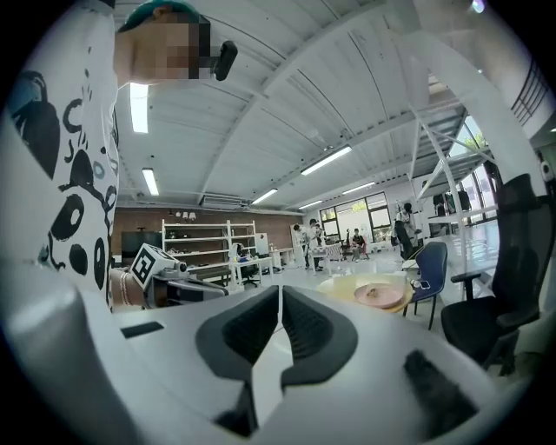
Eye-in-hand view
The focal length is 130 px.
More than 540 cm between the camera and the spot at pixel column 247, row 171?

nope

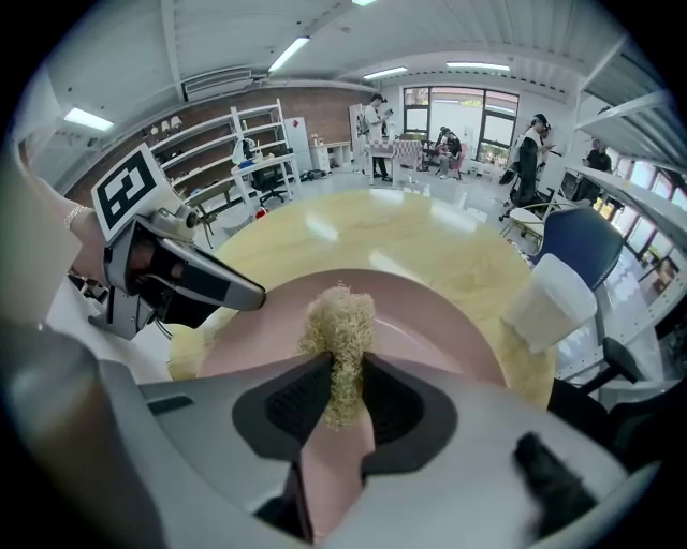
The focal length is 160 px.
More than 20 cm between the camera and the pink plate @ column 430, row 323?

nope

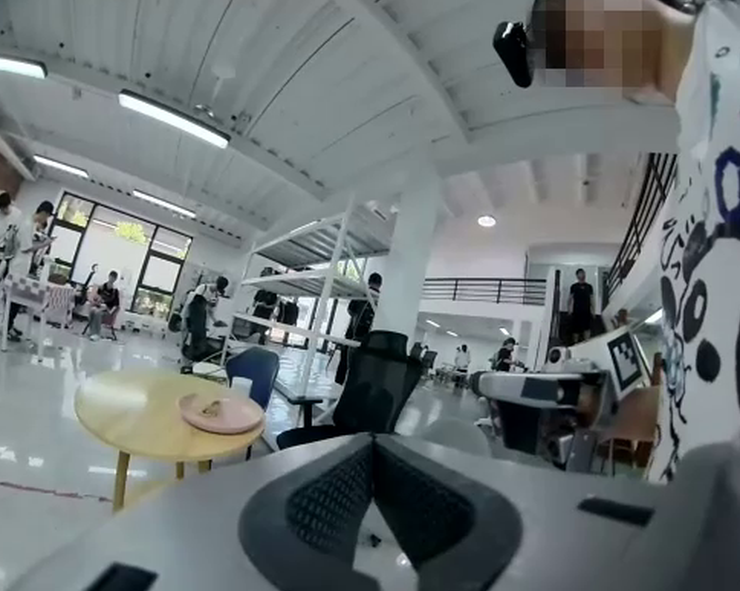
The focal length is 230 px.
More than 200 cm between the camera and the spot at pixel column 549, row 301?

yep

